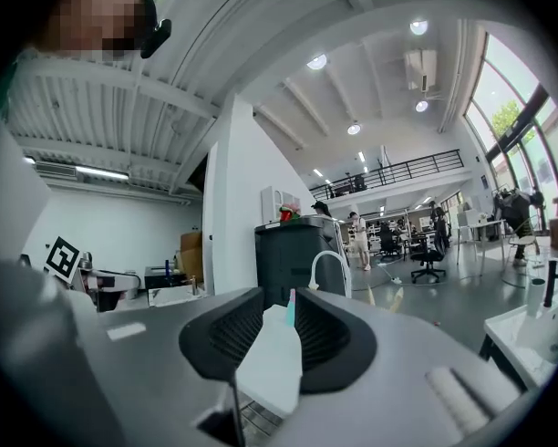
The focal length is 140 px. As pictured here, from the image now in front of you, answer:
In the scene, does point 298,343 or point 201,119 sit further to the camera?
point 201,119

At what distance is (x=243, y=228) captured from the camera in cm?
101.1

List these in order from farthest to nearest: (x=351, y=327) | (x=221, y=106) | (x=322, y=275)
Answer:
1. (x=221, y=106)
2. (x=322, y=275)
3. (x=351, y=327)

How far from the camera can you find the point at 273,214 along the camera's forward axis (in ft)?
7.631

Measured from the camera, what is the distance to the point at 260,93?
4.060 ft

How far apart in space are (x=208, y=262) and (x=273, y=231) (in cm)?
114.3

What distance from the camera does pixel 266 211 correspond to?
7.990ft

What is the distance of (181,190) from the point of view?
3.356 meters

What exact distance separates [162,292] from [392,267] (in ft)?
17.409

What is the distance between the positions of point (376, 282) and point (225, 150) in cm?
365.7

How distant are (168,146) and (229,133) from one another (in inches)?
80.11

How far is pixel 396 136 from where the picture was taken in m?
4.095

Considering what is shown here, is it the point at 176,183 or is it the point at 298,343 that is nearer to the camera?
the point at 298,343

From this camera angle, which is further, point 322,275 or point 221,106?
point 221,106

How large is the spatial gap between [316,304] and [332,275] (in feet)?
3.180

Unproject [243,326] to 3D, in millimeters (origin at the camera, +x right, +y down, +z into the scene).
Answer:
(-24, 71, 82)

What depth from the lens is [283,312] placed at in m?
0.744

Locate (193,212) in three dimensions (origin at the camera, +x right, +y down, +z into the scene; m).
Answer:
(-2.733, -0.360, 4.012)

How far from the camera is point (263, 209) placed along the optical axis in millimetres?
2486

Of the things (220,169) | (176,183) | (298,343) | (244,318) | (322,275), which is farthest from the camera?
(176,183)

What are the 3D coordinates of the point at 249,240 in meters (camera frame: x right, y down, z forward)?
(-0.224, 0.128, 1.026)

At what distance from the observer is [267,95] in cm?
127.9

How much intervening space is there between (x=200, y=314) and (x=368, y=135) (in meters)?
7.133
